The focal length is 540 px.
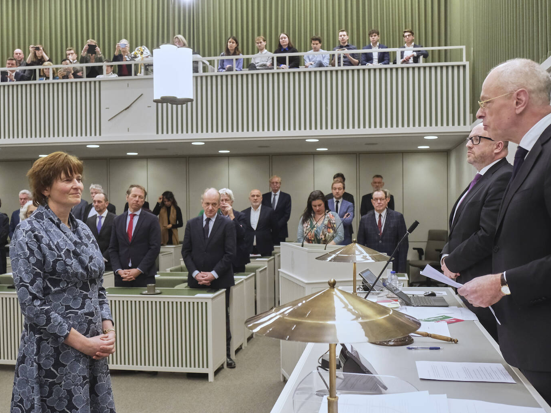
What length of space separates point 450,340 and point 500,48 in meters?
4.21

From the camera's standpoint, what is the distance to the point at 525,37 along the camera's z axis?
14.4 feet

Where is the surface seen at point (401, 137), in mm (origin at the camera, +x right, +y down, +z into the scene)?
(1912, -1046, 8052)

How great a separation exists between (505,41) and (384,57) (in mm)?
3198

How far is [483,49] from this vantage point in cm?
636

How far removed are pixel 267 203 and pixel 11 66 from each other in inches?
210

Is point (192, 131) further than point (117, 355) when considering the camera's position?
Yes

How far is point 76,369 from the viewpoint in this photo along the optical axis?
2.06 metres

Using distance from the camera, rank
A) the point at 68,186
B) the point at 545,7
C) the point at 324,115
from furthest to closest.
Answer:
1. the point at 324,115
2. the point at 545,7
3. the point at 68,186

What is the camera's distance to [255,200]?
7566 mm

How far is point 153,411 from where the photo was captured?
3.76 m

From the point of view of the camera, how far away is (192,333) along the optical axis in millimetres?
4411

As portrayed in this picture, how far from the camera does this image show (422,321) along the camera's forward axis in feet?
8.10

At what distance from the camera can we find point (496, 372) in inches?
66.2

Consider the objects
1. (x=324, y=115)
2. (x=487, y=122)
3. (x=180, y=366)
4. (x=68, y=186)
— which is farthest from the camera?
(x=324, y=115)

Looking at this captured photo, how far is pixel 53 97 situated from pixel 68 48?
2.73 metres

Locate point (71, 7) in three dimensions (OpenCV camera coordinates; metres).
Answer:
(-4.22, -4.13, 11.51)

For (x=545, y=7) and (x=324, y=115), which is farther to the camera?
(x=324, y=115)

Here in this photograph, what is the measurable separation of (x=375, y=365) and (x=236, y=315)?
343cm

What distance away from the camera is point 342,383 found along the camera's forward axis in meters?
1.55

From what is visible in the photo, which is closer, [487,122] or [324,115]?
[487,122]

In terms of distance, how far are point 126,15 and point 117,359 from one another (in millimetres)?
8701

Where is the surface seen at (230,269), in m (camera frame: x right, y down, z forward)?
(-0.40, 0.56, 4.80)
